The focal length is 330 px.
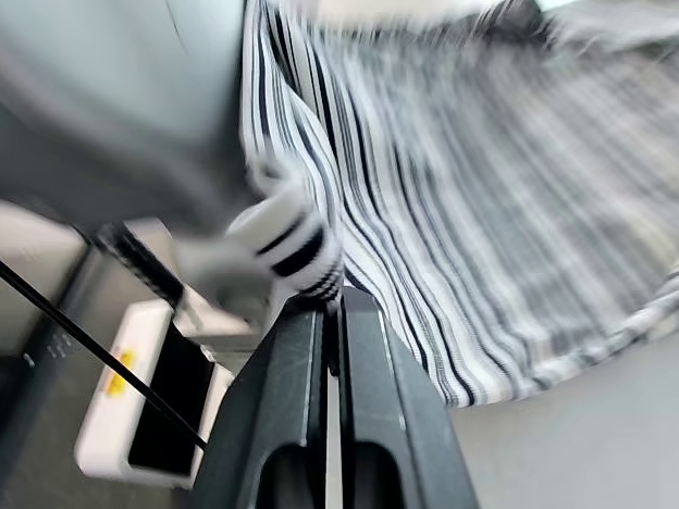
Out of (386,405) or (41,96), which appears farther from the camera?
(41,96)

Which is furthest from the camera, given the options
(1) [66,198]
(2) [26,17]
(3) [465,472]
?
(1) [66,198]

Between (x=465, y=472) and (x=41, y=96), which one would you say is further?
(x=41, y=96)

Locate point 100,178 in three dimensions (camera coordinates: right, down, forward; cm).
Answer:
(-9.5, -3.0, 13.2)

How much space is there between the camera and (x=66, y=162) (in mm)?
121

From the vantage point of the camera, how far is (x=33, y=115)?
10.0 cm

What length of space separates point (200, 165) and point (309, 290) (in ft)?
0.32

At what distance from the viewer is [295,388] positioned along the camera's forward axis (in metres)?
0.06

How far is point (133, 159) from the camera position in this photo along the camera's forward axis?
5.03 inches

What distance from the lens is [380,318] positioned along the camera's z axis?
0.234ft

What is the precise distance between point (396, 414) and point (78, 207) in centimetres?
15.9

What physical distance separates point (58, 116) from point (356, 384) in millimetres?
118

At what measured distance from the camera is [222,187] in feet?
0.52

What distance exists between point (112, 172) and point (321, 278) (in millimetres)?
106

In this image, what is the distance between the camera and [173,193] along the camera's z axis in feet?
0.49

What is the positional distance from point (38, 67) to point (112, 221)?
0.264 feet

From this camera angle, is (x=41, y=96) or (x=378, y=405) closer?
(x=378, y=405)

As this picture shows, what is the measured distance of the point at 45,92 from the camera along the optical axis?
96 millimetres

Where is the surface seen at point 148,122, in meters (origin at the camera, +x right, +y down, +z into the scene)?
(-0.070, -0.048, 0.123)

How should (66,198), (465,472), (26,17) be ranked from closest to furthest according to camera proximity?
(465,472), (26,17), (66,198)

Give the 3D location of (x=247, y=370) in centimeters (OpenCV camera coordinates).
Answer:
(-1.8, 2.3, 6.3)

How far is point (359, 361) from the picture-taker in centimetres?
6.2

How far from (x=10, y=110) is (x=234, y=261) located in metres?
0.13
